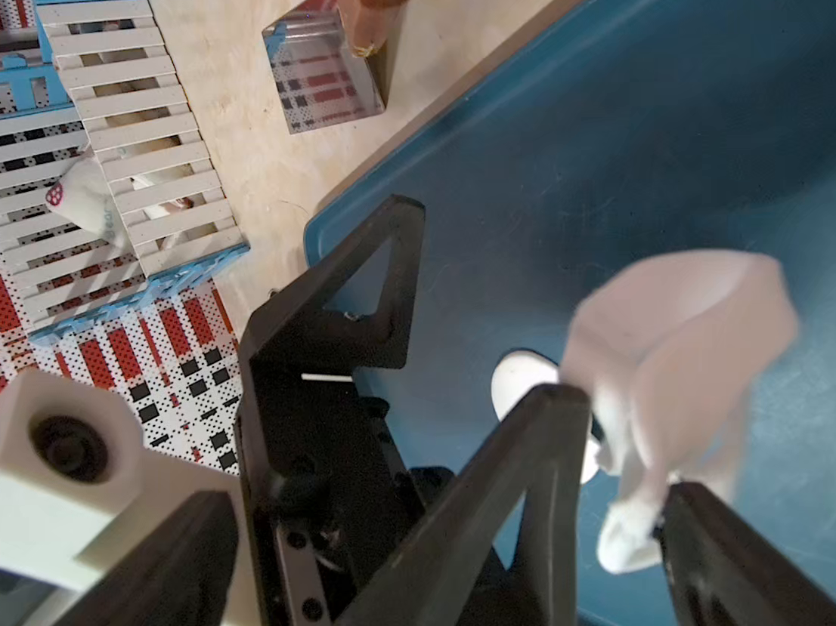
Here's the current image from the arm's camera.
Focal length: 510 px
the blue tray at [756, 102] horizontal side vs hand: right
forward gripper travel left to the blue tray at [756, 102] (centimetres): 8.3
